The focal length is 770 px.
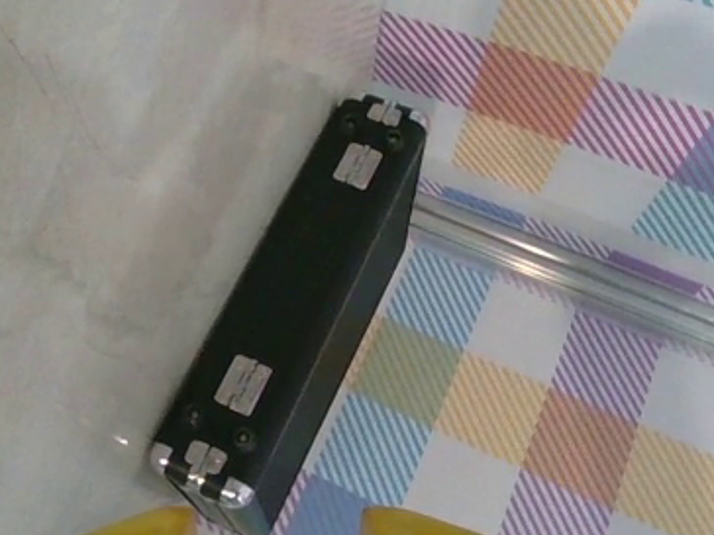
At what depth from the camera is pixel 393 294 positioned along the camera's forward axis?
812 mm

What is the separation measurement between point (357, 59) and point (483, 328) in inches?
13.56

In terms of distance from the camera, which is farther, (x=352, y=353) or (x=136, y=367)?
(x=352, y=353)

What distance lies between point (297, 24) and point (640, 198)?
0.418m

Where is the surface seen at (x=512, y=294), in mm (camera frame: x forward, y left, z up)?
(820, -159, -28)

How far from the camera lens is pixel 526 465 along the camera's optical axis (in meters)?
0.746

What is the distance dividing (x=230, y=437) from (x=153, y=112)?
0.222 m

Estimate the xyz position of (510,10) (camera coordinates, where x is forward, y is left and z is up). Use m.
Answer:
(0.577, -0.112, 0.189)

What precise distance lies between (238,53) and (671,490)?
61.2cm

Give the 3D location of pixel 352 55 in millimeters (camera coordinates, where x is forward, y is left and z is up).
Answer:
(544, 4, 149)

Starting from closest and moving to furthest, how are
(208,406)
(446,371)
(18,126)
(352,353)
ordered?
1. (18,126)
2. (208,406)
3. (352,353)
4. (446,371)

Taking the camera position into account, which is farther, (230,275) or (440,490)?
(440,490)

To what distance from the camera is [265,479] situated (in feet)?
1.499

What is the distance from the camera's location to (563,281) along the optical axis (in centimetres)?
80.9

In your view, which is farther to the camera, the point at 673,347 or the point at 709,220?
the point at 673,347

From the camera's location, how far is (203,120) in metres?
0.329

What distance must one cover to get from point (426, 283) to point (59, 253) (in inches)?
23.29

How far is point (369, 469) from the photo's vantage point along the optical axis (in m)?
0.732

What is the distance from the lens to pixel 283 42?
390 mm

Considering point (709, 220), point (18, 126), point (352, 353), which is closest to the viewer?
point (18, 126)

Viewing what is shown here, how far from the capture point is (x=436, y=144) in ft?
2.450

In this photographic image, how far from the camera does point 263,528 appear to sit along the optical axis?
53.6cm

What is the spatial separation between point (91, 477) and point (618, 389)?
56.6cm
